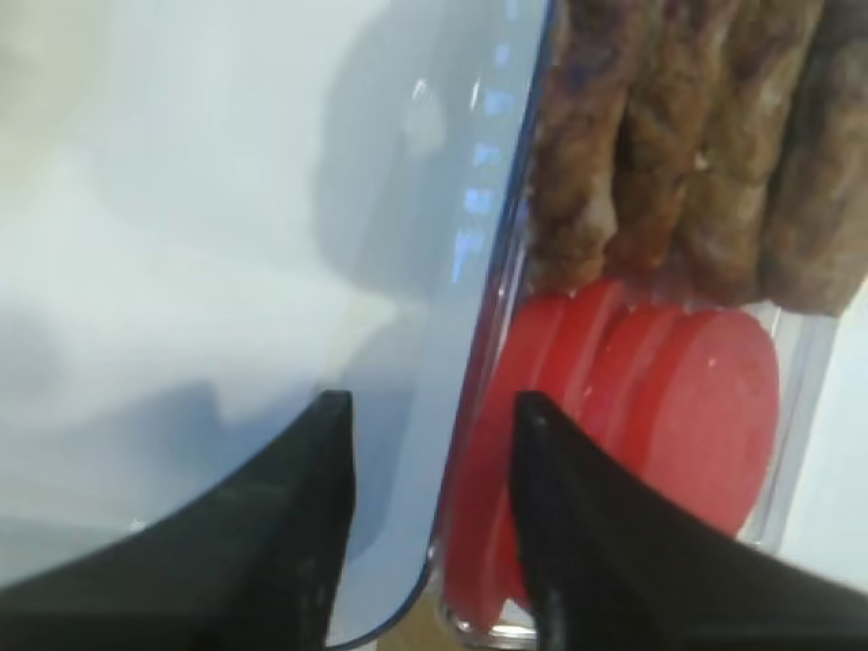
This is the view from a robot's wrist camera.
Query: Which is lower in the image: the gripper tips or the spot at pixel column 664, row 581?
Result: The spot at pixel column 664, row 581 is lower in the image.
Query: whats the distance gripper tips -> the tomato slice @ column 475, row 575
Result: About 3.5 cm from the tomato slice @ column 475, row 575.
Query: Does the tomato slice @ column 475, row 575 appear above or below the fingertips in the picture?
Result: In the picture, the tomato slice @ column 475, row 575 is below the fingertips.
